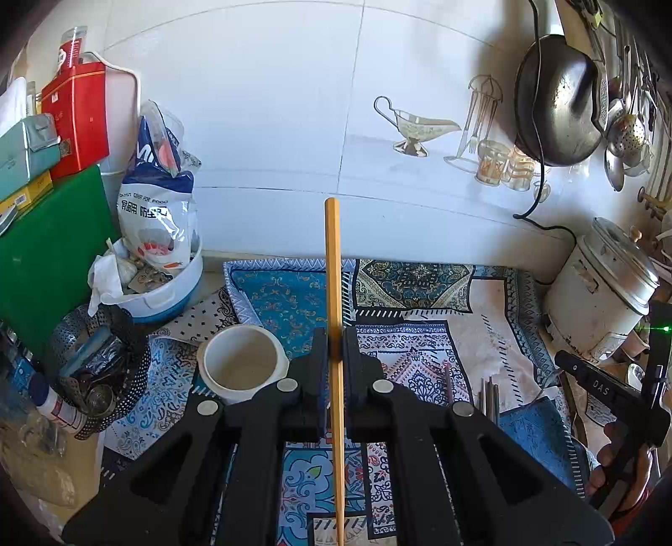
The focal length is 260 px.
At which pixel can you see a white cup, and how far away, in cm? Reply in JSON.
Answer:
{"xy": [242, 363], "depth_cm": 28.8}

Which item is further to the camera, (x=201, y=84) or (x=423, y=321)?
(x=423, y=321)

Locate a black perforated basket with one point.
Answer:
(101,370)

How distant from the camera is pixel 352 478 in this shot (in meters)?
0.228

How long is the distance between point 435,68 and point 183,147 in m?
0.389

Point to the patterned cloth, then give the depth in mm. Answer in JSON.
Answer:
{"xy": [290, 294], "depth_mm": 449}

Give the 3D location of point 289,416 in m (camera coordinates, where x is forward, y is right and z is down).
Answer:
(0.069, -0.014, 0.045)

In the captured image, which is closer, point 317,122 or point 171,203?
point 171,203

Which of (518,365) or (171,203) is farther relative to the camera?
(518,365)

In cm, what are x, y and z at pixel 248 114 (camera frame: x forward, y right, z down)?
(30.0, -12.3, -21.9)

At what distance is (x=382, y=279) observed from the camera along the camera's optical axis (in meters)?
0.473

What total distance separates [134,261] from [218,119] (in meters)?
0.277

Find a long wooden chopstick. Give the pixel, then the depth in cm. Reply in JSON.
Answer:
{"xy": [332, 261], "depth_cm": 12.7}

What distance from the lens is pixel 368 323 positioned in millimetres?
421

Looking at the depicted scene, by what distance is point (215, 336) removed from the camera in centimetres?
25.5

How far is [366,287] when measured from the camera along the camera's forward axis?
18.83 inches

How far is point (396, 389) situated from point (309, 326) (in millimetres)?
331

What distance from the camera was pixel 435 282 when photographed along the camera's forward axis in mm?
476

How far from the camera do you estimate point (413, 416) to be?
0.065 m

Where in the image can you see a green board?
(46, 252)

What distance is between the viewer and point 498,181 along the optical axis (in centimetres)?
36.0

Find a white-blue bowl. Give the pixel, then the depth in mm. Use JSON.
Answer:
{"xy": [168, 294], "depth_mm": 286}

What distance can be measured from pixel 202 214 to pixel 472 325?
529 mm
